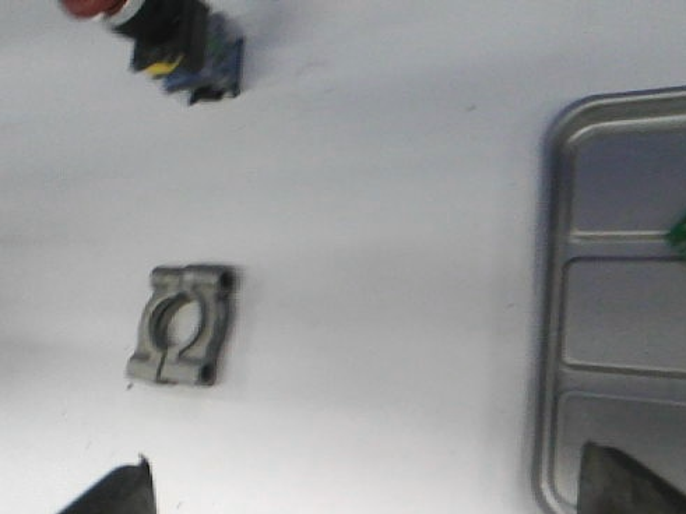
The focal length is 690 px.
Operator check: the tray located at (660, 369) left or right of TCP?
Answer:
right
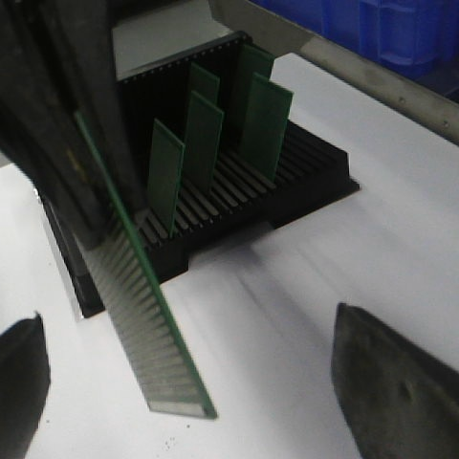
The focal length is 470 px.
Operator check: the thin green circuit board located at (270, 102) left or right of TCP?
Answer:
right
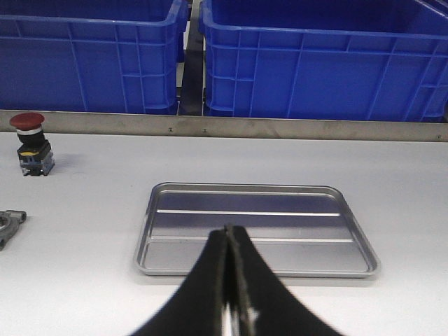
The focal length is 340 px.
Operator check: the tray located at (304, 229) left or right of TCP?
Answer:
right
